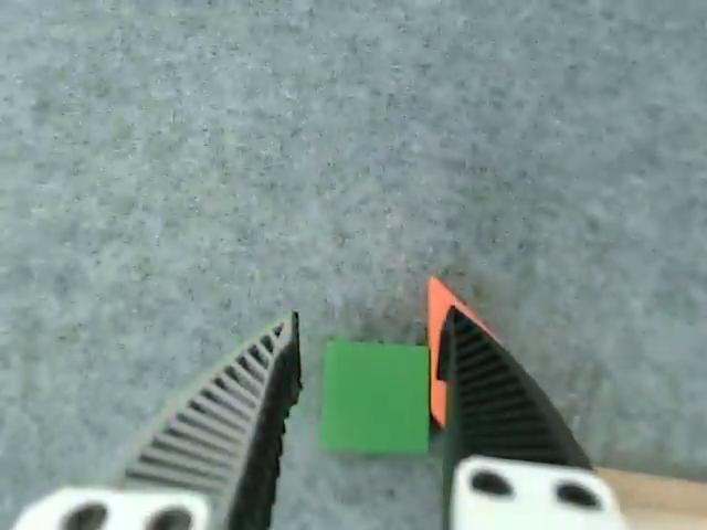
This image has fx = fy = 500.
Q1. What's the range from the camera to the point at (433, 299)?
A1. 7.0 inches

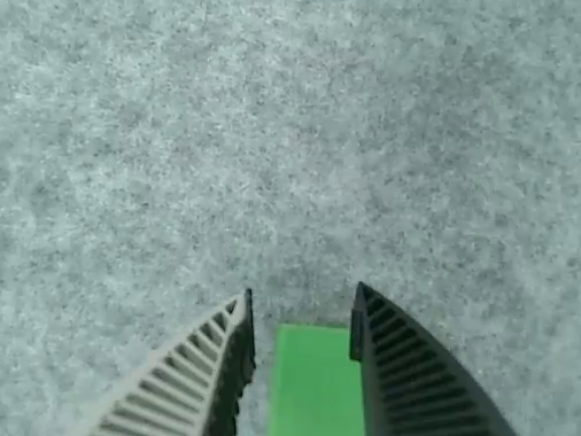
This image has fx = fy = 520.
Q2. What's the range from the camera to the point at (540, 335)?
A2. 6.6 inches

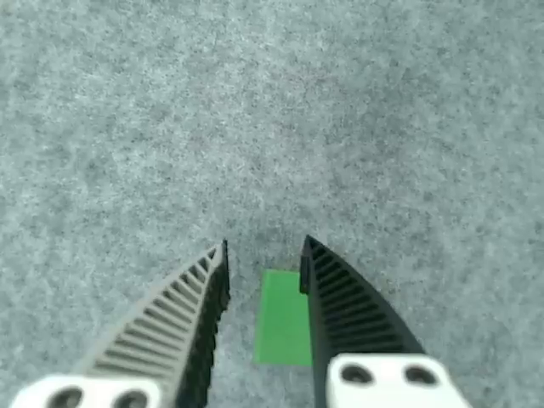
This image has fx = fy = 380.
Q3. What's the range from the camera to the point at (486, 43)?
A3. 7.3 inches

